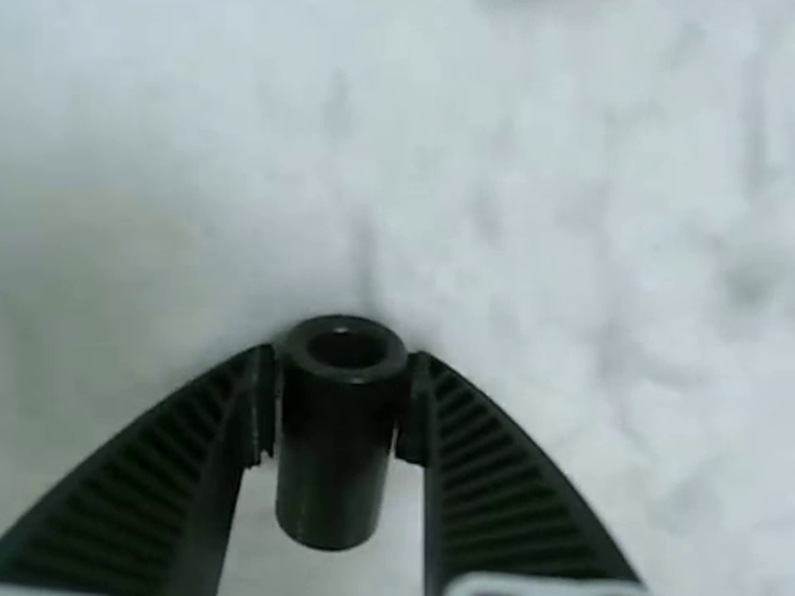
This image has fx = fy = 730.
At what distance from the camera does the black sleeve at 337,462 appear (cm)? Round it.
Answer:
Roughly 12 centimeters.
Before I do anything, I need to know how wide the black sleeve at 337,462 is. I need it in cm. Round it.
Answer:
Looks like 2 centimeters.
